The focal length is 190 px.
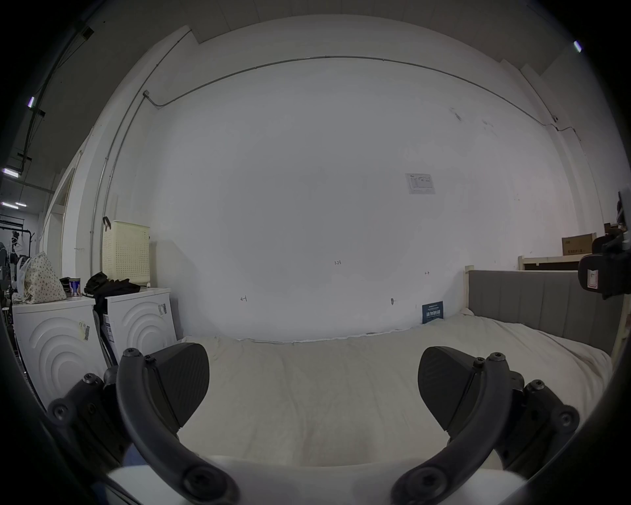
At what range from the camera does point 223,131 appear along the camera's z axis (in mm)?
1247

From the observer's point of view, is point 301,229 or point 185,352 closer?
point 185,352

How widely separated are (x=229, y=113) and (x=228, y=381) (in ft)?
6.371

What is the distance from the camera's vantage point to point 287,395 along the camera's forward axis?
20.16 inches

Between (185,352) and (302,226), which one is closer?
(185,352)

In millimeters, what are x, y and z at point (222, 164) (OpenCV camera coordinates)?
(-720, -690, 1228)

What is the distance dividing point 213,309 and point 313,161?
125.9 cm

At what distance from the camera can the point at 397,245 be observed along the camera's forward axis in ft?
3.738

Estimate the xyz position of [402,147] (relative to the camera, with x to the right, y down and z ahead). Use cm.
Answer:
(65.6, -80.2, 117.8)

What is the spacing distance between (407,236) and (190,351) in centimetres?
127.1

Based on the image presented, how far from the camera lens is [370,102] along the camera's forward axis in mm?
1214

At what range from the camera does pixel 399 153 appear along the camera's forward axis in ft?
3.858

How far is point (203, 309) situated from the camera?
1186mm

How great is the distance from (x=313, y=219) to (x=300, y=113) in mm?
903

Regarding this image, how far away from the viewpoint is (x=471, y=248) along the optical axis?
3.621ft

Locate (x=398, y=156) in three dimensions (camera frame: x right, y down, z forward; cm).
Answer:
(60.5, -71.2, 117.5)

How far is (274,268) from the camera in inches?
45.80

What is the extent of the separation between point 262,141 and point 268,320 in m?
1.293

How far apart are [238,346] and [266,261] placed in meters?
0.550

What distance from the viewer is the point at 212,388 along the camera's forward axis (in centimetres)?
51.1

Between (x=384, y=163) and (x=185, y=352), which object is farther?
(x=384, y=163)
